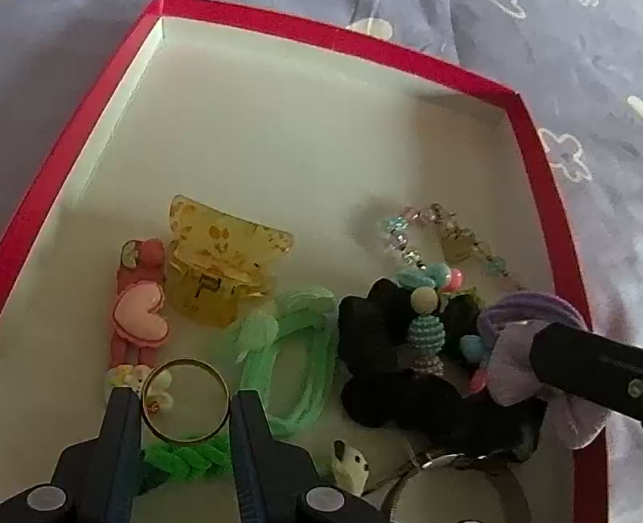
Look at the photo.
Operator: Camera-to-surface at column 55, row 18 range? Use centimetres.
Robot: Around 23.0 cm.
Operator: Camera-to-surface at column 527, row 387 range? Use centimetres.
Robot: Around 14.9 cm.
Operator: Camera-to-surface at column 263, row 294 range? Use centimetres.
Robot: Around 15.9 cm.
Operator: Camera-to-surface at column 262, row 43 range? Use centimetres.
Robot: Around 25.3 cm.
Operator: Camera-to-surface at column 570, row 167 range? Use centimetres.
Robot: Around 28.2 cm.
